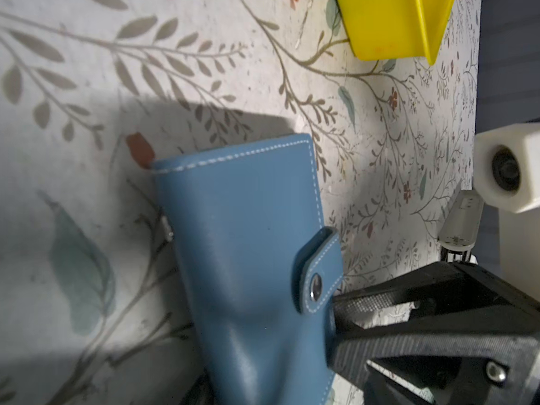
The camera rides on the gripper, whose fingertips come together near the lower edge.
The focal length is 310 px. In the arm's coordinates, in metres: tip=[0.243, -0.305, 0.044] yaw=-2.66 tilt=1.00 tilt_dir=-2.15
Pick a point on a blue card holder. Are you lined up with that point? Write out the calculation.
Blue card holder: at (240, 198)
Where the gripper would land if lowered vertically: (275, 387)
Error right in the image ≈ -0.015 m
Error up in the image ≈ 0.055 m
Image right, in the arm's axes = (cos(yaw), sin(yaw)) = (cos(-2.66), sin(-2.66)) = (-0.886, -0.463)
Image up, in the arm's axes = (-sin(yaw), cos(yaw)) = (0.463, -0.886)
Move = error right × image right + error up × image up = -0.015 × (-0.886, -0.463) + 0.055 × (0.463, -0.886) = (0.039, -0.042) m
Target = tip + move = (0.243, -0.305) + (0.039, -0.042) = (0.282, -0.347) m
Distance to move = √(0.039² + (-0.042)²) = 0.057 m
Lined up (within 0.02 m)? 0.057 ≥ 0.02, so no
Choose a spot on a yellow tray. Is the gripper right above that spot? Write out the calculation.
Yellow tray: at (396, 3)
Where the gripper would land if lowered vertically: (275, 387)
Error right in the image ≈ 0.068 m
Error up in the image ≈ 0.136 m
Image right, in the arm's axes = (cos(yaw), sin(yaw)) = (cos(-2.66), sin(-2.66)) = (-0.886, -0.463)
Image up, in the arm's axes = (-sin(yaw), cos(yaw)) = (0.463, -0.886)
Move = error right × image right + error up × image up = 0.068 × (-0.886, -0.463) + 0.136 × (0.463, -0.886) = (0.003, -0.152) m
Target = tip + move = (0.243, -0.305) + (0.003, -0.152) = (0.246, -0.457) m
Distance to move = √(0.003² + (-0.152)²) = 0.152 m
Lined up (within 0.02 m)? 0.152 ≥ 0.02, so no
